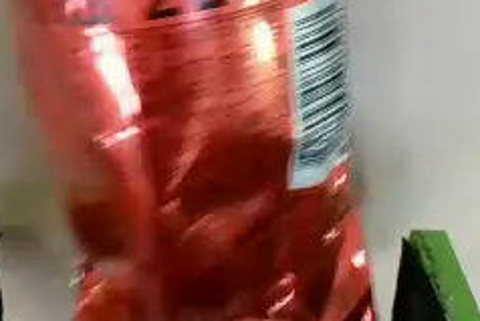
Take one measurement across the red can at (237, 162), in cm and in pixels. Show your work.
Real size ≈ 4.8 cm
Opposite edges: (59, 198), (350, 141)
Size in the image = √((350 - 59)² + (198 - 141)²) = 297 px
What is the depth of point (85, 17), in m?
0.101
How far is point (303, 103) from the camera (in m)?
0.109
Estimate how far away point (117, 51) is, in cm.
10.2
